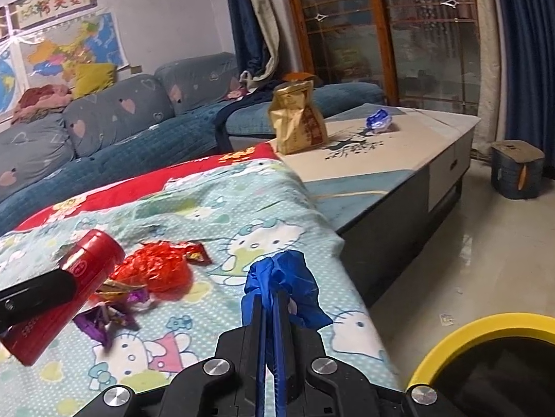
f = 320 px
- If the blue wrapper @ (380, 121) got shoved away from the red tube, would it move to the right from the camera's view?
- yes
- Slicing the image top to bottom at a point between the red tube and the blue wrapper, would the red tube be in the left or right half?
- left
